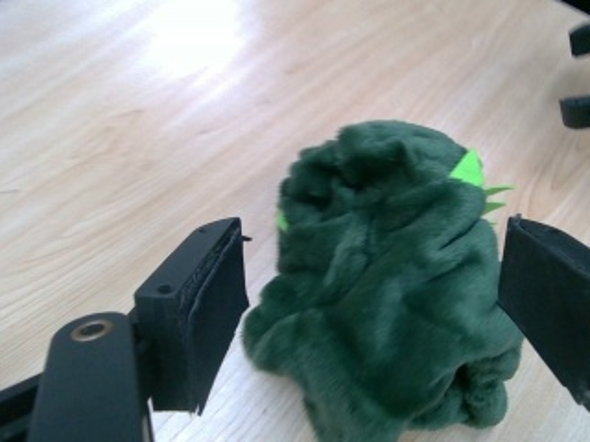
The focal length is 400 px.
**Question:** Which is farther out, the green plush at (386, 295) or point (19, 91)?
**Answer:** point (19, 91)

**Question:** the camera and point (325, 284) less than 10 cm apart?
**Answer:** no

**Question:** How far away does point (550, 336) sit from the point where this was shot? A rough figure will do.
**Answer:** 8 cm

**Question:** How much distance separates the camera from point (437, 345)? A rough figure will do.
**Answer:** 14 cm

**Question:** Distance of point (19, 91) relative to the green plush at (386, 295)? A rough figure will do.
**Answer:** 32 cm

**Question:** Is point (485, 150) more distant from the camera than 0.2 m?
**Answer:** yes

